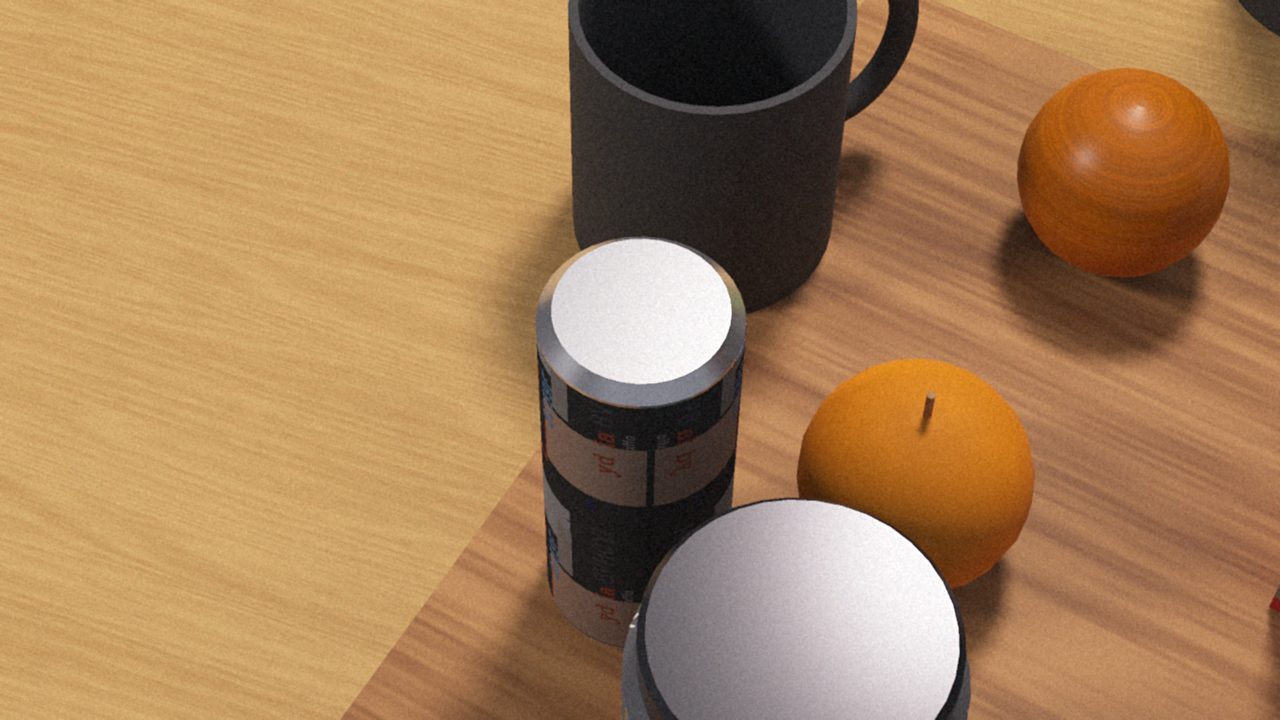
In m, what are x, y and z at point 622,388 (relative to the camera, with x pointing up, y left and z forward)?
(-0.007, 0.004, 0.554)

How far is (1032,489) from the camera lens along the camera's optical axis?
2.134 feet

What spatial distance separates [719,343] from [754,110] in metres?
0.11

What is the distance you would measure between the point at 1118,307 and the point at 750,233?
0.13 metres

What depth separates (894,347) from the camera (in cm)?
72.6

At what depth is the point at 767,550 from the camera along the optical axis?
537 mm

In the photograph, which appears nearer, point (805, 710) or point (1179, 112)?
point (805, 710)

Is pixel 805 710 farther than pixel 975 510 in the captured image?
No

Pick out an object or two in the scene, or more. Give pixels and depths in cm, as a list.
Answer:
- can (633, 418): 55.9 cm

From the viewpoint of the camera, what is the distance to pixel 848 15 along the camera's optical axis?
2.210 ft

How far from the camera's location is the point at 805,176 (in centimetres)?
69.1

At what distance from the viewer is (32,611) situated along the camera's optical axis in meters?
0.67

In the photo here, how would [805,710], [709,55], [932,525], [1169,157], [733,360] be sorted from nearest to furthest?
[805,710] → [733,360] → [932,525] → [1169,157] → [709,55]

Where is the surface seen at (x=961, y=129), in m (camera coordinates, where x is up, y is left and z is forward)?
(0.079, -0.111, 0.780)

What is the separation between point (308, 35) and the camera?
31.61 inches

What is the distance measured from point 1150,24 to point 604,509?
328 millimetres

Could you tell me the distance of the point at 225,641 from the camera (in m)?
0.66

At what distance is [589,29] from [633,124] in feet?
0.18
